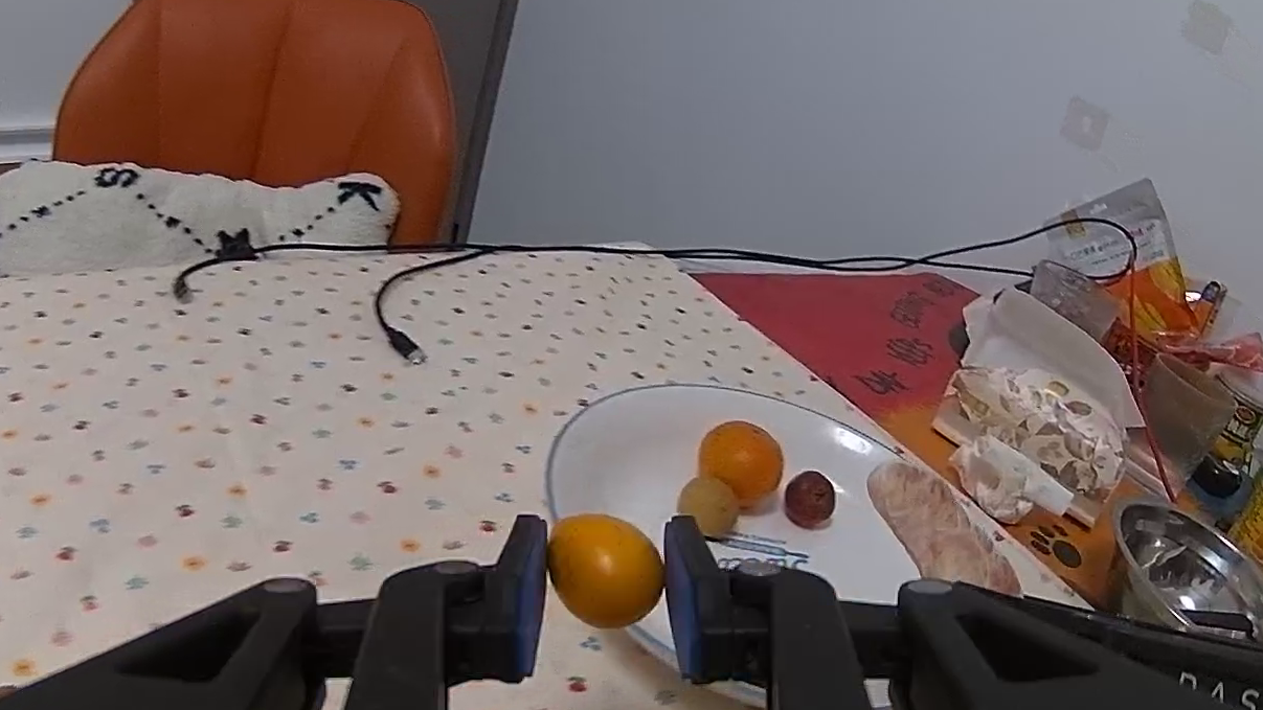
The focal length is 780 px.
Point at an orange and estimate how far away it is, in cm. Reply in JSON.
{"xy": [736, 452], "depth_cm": 35.4}
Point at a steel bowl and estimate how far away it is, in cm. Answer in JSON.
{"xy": [1178, 574], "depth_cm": 37.6}
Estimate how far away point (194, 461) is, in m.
0.30
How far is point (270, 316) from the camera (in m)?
0.43
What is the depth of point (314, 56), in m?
0.82
